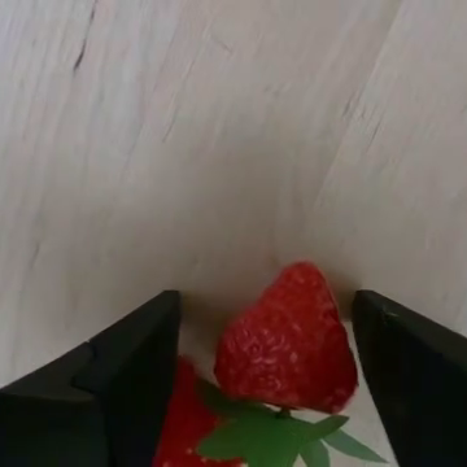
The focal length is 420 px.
Operator: the red strawberry at [284, 367] broader than 1 cm
Answer in JSON.
Robot: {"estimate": true}
